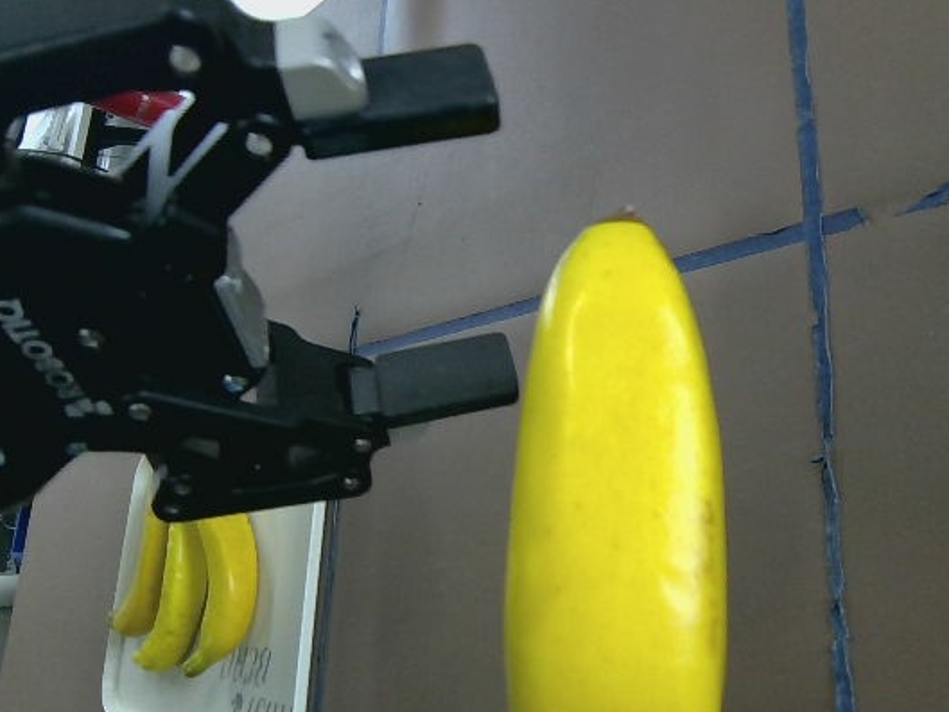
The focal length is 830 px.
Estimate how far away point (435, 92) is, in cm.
18.4
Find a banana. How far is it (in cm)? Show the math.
Pixel: (614, 574)
Edges: (515, 488), (722, 488)
Apparent size = 722 − 515 = 207 px
Physical size ≈ 3.2 cm
Depth = focal length × physical size ÷ apparent size = 830 × 3.2 ÷ 207 = 12.8 cm
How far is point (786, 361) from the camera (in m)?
0.399
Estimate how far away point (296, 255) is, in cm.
78.1
